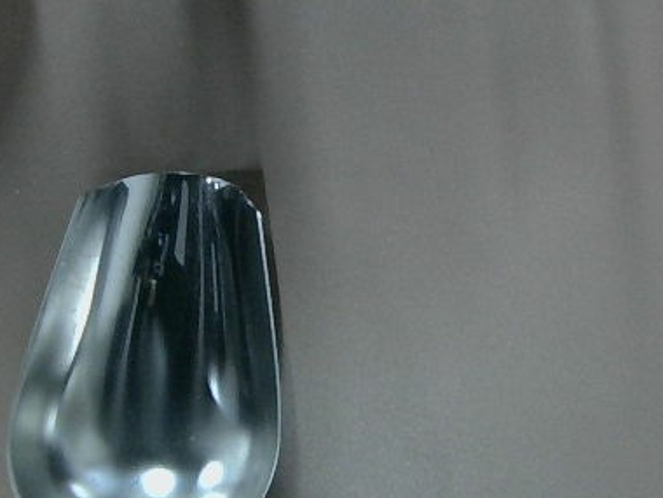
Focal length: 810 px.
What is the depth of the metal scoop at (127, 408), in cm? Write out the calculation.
Actual size ≈ 9.4 cm
Opposite edges: (14, 408), (278, 408)
Size in pixels = 278 − 14 = 264 px
Distance from the camera = focal length × actual size ÷ size in pixels = 810 × 9.4 ÷ 264 = 28.8 cm
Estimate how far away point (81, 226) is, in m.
0.302
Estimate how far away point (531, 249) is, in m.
0.333
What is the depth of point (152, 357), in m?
0.298
